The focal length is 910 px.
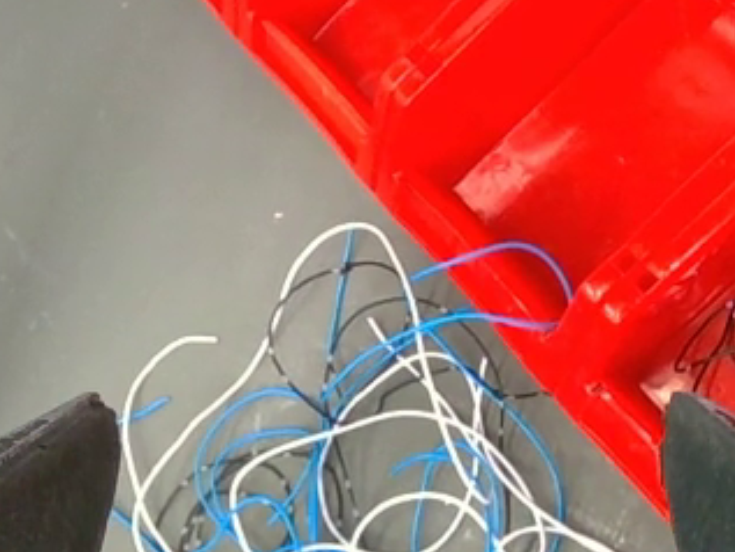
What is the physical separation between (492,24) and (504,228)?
95 mm

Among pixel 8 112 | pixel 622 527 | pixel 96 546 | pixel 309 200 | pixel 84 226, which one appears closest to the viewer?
pixel 96 546

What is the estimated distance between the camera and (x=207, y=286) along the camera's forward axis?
1.568ft

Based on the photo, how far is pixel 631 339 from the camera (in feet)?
1.061

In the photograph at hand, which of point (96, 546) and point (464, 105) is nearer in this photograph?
point (96, 546)

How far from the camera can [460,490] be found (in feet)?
1.298

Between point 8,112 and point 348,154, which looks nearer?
point 348,154

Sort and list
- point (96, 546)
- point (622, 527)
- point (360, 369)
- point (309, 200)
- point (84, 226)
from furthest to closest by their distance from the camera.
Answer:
1. point (84, 226)
2. point (309, 200)
3. point (360, 369)
4. point (622, 527)
5. point (96, 546)

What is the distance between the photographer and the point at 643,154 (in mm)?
390

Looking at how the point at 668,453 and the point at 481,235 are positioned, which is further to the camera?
the point at 481,235

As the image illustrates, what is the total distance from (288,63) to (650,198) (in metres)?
0.179

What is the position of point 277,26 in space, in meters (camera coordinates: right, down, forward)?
(-0.043, -0.120, 0.441)

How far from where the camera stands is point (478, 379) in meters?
0.400

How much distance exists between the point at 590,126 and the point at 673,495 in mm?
286

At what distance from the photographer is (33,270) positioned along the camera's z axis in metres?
0.534

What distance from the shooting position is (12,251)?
544 mm

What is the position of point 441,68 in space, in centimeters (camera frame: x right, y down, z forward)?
(2.9, -8.1, 35.4)

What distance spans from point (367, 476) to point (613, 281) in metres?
0.164

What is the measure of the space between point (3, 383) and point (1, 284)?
0.196ft

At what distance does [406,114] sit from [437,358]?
0.373ft

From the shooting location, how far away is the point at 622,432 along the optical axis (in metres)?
0.328

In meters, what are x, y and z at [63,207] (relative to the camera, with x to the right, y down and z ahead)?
(-0.175, -0.039, 0.534)

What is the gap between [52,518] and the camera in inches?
4.77
